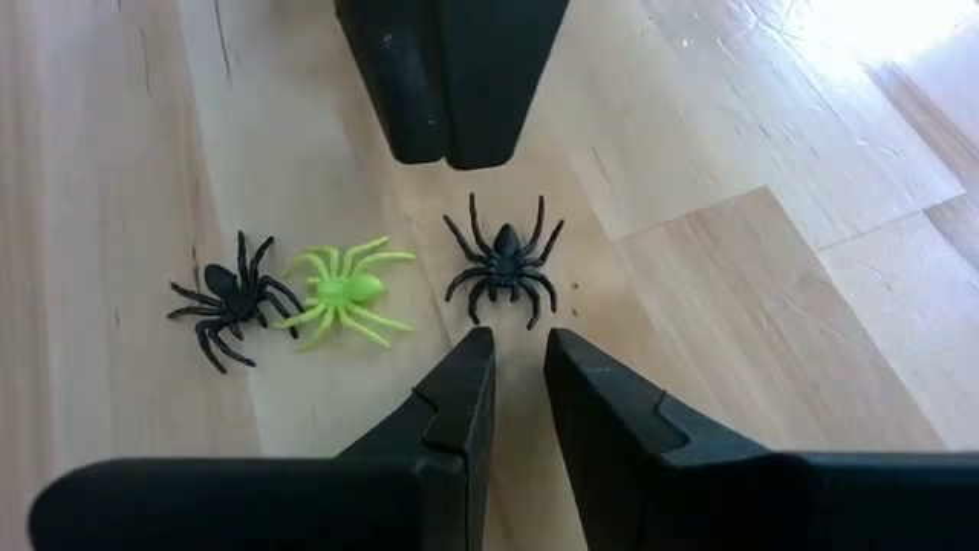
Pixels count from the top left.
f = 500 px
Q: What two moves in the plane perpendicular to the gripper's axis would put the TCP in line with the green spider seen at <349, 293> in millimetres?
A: Left 42 millimeters, up 12 millimeters
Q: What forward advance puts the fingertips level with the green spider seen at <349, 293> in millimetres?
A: 11 millimeters
